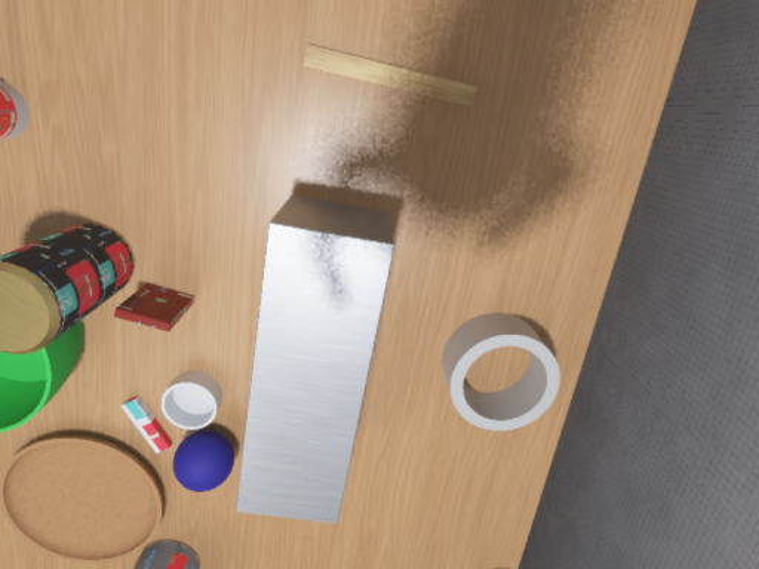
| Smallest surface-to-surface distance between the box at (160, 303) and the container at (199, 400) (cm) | 7.0 |
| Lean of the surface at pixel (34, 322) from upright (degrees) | 90 |
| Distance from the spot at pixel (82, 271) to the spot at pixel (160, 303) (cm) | 7.1 |
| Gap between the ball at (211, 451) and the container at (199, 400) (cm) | 0.5 |
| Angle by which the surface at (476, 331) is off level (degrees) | 90 |
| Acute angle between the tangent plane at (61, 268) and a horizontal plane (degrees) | 90 |
